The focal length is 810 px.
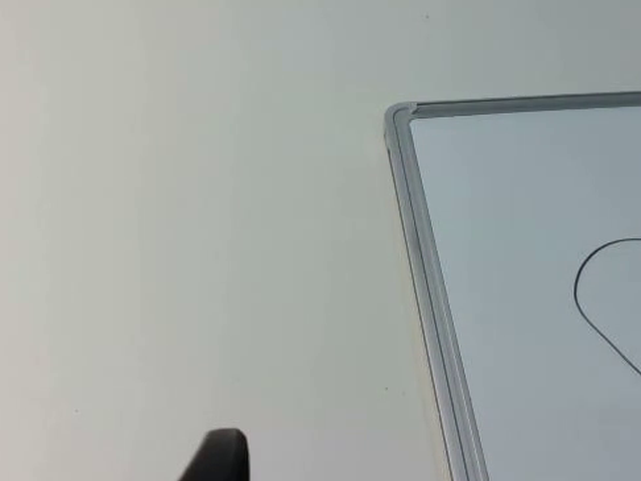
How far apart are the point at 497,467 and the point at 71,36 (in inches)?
19.34

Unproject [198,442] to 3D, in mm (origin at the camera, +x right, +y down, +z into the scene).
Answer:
(-64, 106, 421)

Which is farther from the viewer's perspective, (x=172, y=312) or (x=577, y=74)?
(x=577, y=74)

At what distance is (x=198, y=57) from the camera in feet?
2.15

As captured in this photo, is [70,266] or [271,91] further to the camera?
[271,91]

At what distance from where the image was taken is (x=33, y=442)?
42.1 centimetres

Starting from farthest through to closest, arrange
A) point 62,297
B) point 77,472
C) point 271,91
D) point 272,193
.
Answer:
point 271,91, point 272,193, point 62,297, point 77,472

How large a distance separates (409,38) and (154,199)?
0.27 metres

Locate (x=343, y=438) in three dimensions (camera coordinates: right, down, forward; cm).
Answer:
(1.2, 10.4, 42.3)

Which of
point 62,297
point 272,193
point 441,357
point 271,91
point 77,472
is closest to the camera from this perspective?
point 77,472

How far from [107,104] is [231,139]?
0.348 feet

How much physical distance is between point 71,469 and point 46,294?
121 mm

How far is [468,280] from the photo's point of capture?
48.9cm

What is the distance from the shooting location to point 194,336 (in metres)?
0.47

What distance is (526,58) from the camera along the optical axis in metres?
0.65

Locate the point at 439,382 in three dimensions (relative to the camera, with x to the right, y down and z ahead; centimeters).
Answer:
(6.5, 7.8, 44.2)

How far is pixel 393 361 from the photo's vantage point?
17.90 inches

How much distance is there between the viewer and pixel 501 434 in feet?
1.38

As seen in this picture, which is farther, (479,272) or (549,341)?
(479,272)

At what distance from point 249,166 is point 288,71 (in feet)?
0.38

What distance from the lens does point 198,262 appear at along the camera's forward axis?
0.51 m

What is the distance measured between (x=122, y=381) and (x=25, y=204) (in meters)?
0.16

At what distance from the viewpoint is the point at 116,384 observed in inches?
17.49
